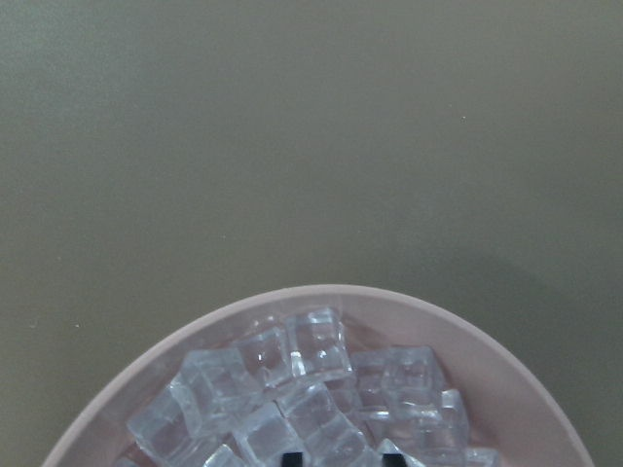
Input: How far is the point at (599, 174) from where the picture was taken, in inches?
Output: 13.5 in
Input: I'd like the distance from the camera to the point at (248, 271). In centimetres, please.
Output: 25.6 cm
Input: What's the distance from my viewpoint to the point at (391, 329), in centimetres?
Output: 21.1 cm
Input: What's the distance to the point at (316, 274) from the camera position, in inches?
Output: 10.4 in
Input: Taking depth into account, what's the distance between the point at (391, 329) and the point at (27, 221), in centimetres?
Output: 19.4 cm
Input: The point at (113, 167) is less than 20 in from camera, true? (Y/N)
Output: Y
